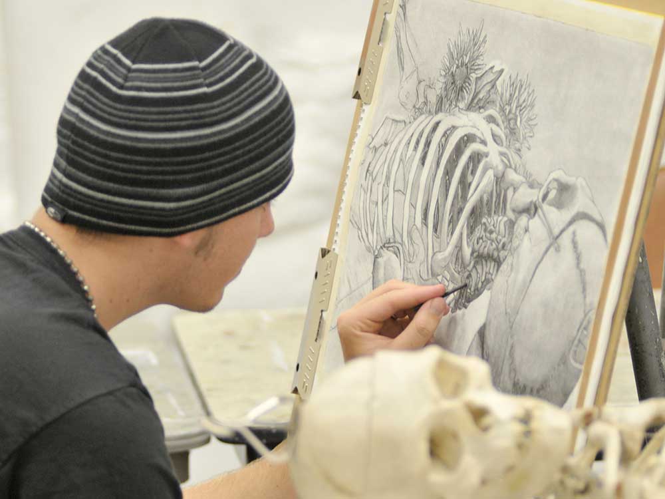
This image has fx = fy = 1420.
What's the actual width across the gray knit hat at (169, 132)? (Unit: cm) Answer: about 23.0 centimetres
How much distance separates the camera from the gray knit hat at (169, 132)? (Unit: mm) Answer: about 1239 millimetres
